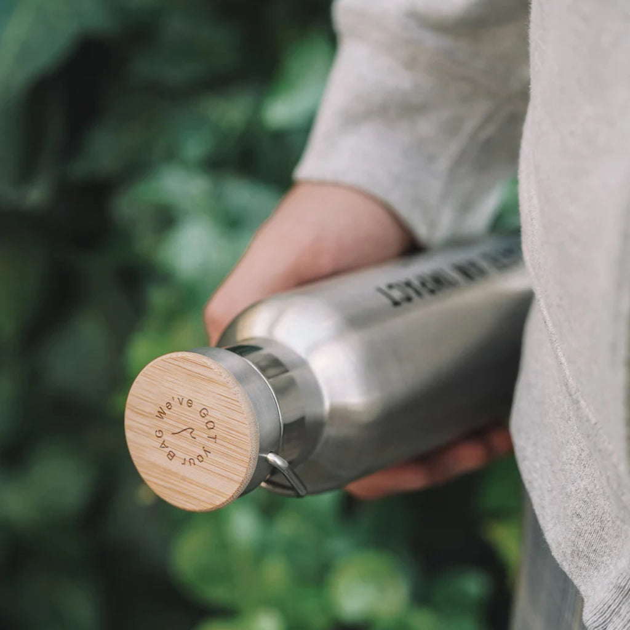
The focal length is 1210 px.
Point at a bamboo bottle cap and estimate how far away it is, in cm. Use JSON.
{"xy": [192, 430], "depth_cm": 39.0}
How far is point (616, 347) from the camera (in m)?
0.304
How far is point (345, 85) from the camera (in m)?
0.505
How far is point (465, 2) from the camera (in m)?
0.448
